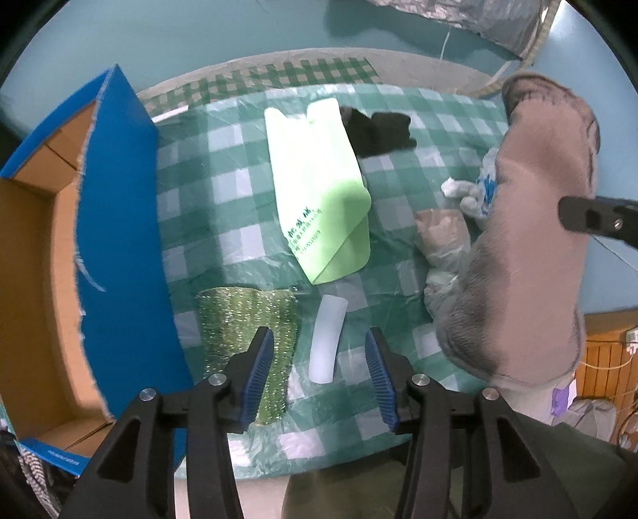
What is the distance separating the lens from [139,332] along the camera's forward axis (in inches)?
5.48

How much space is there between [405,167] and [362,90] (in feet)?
0.392

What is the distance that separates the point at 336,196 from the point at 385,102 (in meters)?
0.174

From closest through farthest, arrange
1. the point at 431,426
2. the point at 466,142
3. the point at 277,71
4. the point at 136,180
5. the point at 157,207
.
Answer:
the point at 431,426 < the point at 136,180 < the point at 157,207 < the point at 466,142 < the point at 277,71

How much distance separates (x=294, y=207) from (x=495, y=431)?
0.186 metres

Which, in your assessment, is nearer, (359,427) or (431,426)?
(431,426)

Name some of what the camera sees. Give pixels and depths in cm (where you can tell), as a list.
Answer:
- green glittery sponge (247, 331)
- light green plastic bag (319, 192): 17.6 cm
- open blue cardboard box (120, 224): 13.4 cm
- clear plastic bag (443, 244)
- black cloth (379, 132): 18.6 cm

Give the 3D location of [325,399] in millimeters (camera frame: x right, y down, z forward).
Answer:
(6, 107, 181)

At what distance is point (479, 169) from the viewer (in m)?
0.238

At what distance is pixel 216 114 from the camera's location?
21.1 cm

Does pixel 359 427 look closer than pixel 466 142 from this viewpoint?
Yes

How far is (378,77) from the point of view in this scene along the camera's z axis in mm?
632

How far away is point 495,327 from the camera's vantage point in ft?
0.281

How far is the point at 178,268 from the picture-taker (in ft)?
0.608

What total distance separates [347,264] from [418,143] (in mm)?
166

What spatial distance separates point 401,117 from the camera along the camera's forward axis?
0.191 m

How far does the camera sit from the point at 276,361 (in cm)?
18.1

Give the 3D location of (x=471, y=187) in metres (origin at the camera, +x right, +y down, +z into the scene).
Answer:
(0.161, -0.085, 0.208)
